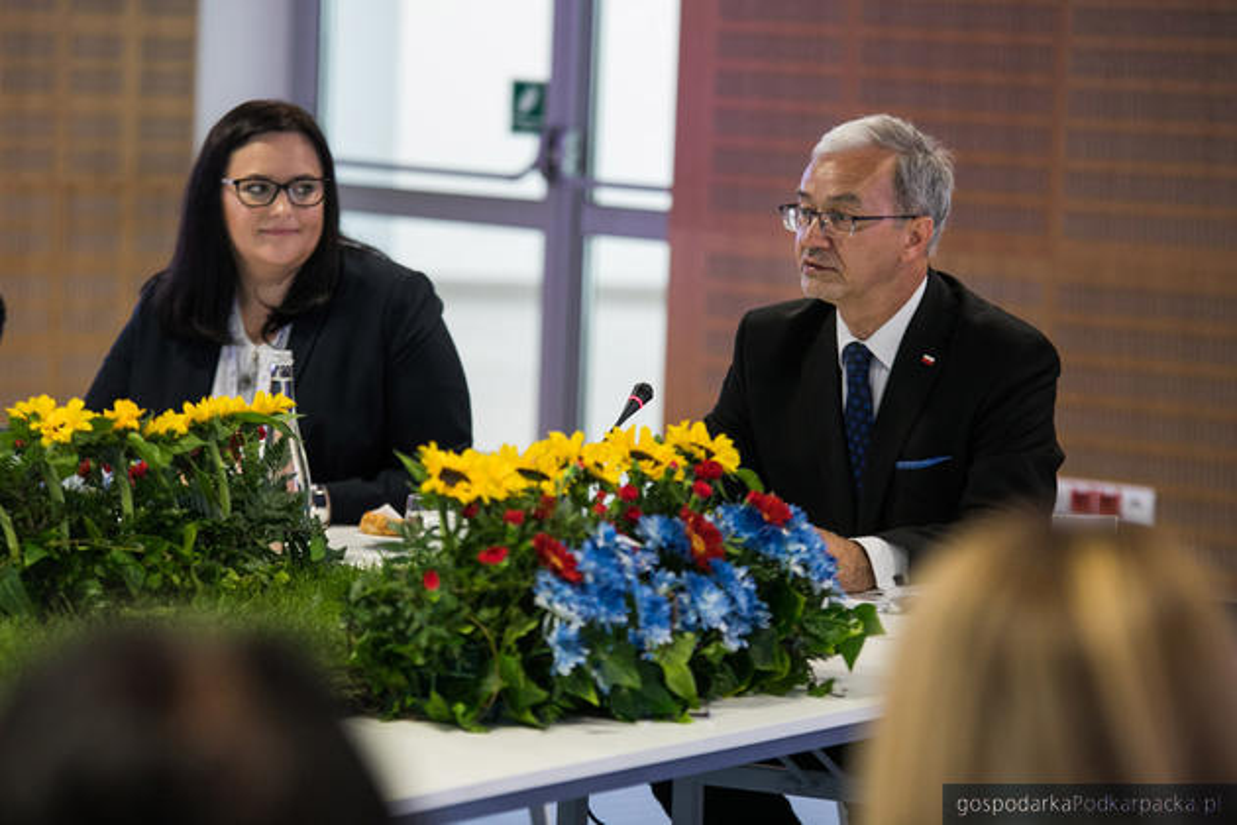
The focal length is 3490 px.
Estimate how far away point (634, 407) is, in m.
5.223
